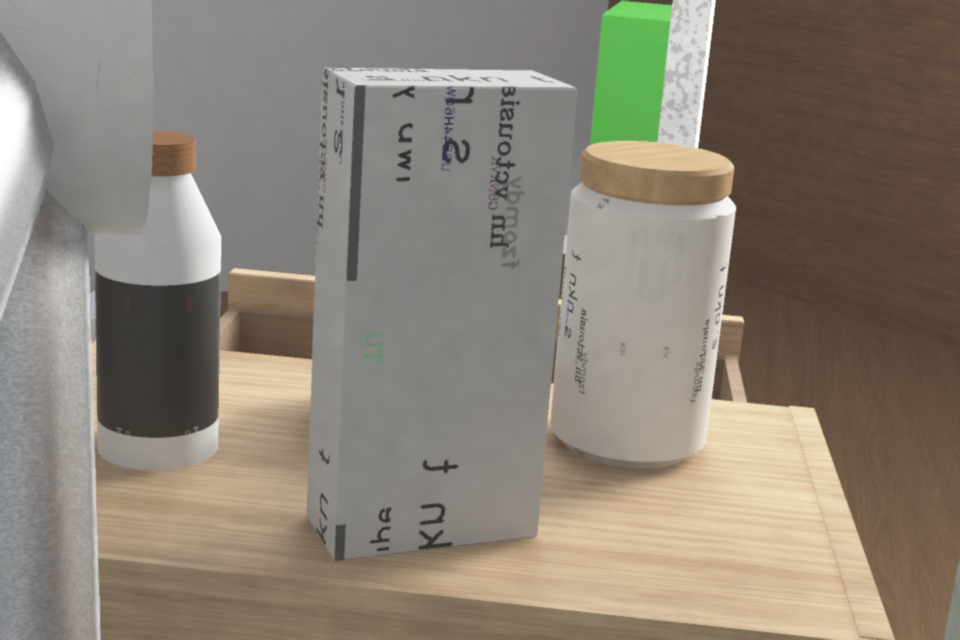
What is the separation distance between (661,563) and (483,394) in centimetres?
9.8

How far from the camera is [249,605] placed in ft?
1.738

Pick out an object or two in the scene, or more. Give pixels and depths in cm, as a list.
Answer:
- bottle [160,324]: 58.6 cm
- box [435,305]: 52.2 cm

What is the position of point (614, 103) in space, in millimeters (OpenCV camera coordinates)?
(202, -326, 2143)

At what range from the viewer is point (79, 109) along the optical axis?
366 millimetres

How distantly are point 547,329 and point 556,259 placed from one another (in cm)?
2.8

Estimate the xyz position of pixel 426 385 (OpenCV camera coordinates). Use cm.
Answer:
(-2.0, 2.4, 53.1)

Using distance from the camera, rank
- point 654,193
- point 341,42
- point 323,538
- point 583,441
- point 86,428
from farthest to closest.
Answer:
1. point 341,42
2. point 583,441
3. point 654,193
4. point 323,538
5. point 86,428

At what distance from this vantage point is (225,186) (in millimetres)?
4427

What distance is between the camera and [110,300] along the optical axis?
1.928ft

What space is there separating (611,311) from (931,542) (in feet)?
8.977

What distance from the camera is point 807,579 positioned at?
0.553 m

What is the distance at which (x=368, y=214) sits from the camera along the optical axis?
1.643 ft

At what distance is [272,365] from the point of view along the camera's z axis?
0.739 metres

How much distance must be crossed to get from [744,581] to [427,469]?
129mm

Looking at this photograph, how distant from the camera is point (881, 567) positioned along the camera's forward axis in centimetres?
300.9

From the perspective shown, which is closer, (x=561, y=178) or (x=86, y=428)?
(x=86, y=428)

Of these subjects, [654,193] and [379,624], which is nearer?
[379,624]
